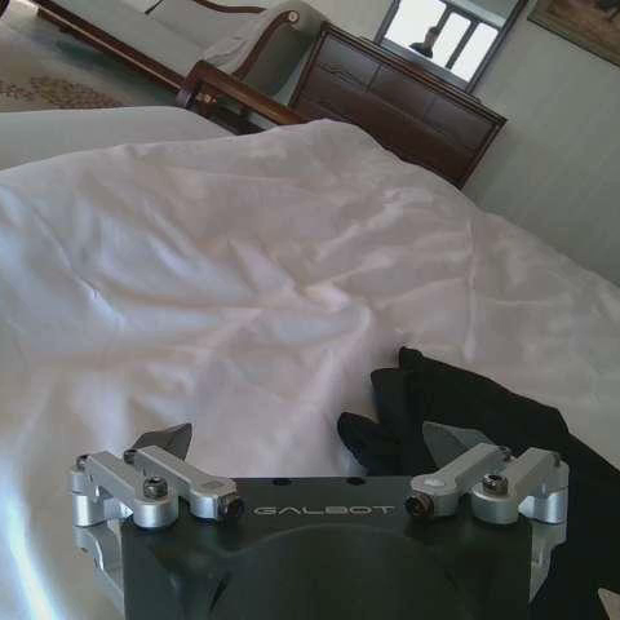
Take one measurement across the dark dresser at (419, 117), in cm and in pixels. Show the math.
Physical span: about 111.9 cm
Edge pixels: (306, 65), (487, 148)
Span in pixels = sqrt((487 - 306)^2 + (148 - 65)^2) = 199 px
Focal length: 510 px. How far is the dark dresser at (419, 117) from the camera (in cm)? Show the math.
Distance from the camera = focal length * physical span / span in pixels = 510 * 111.9 / 199 = 286.8 cm
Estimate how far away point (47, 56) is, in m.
2.940
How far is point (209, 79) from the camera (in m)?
1.643
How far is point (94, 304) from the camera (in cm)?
36.9
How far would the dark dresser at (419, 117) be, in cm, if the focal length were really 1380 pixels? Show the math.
Distance from the camera = focal length * physical span / span in pixels = 1380 * 111.9 / 199 = 776.0 cm
